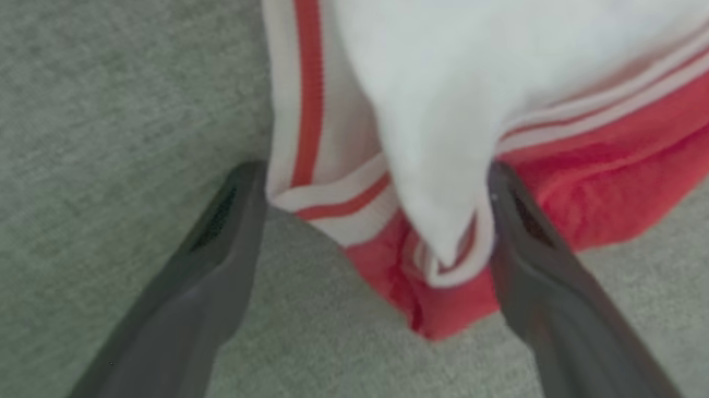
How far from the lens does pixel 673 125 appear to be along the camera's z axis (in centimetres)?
9.4

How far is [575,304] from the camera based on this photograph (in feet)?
0.235

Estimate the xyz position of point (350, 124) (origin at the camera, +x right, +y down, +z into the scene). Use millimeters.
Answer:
(-1, -12, 83)

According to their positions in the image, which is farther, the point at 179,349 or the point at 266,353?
the point at 266,353

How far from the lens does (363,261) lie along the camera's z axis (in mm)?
98

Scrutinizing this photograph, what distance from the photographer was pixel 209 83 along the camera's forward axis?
76 millimetres

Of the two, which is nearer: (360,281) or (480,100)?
(480,100)

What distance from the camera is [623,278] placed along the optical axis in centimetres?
12.1

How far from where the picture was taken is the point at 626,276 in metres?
0.120

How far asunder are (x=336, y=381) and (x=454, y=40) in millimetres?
75

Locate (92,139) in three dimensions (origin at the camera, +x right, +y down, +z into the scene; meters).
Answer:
(-0.038, -0.009, 0.076)

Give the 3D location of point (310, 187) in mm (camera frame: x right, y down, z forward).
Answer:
(-7, -2, 88)

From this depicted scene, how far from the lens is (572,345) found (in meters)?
0.069

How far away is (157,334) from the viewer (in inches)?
2.75

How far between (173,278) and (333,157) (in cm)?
3.0

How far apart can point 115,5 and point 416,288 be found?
7.0cm

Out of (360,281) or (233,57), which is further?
(360,281)

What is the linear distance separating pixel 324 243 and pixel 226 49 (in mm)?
39

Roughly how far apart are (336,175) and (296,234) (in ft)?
0.044

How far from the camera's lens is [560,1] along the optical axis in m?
0.072

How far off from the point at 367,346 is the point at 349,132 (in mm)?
48
